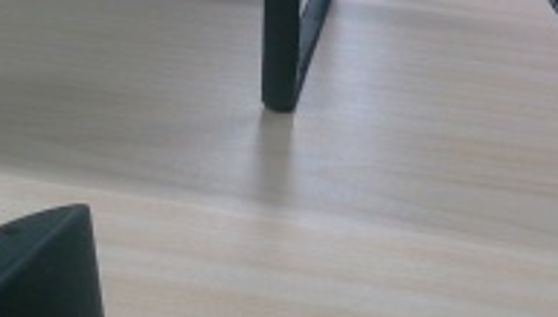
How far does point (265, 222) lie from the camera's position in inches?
7.20

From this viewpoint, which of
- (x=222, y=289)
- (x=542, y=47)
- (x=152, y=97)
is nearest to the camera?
(x=222, y=289)

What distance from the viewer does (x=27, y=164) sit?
0.205 meters

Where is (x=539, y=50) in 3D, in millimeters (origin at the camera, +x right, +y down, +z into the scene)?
(134, -55, 314)

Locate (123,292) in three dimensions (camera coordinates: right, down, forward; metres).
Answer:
(-0.037, 0.033, 0.158)

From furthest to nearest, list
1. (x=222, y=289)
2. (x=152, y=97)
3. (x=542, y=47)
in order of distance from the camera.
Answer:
(x=542, y=47) > (x=152, y=97) > (x=222, y=289)

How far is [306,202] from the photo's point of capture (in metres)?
0.193

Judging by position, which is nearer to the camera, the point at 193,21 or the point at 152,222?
the point at 152,222

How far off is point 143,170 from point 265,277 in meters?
0.062

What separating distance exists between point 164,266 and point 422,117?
124mm

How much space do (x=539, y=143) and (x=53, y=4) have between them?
0.794 feet

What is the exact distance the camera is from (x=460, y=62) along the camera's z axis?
29.5 centimetres

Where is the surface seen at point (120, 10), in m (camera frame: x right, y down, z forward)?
(-0.078, -0.074, 0.330)

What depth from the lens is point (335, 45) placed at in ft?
0.998

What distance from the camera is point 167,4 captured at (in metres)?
0.341

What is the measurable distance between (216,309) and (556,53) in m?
0.242

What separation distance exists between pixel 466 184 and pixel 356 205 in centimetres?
4.1

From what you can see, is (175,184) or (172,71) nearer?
(175,184)

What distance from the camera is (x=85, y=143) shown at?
8.53 inches

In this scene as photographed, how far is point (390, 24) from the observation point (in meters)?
0.335

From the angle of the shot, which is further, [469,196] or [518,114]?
[518,114]

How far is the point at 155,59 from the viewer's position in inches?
10.97

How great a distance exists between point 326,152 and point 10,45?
15.4cm
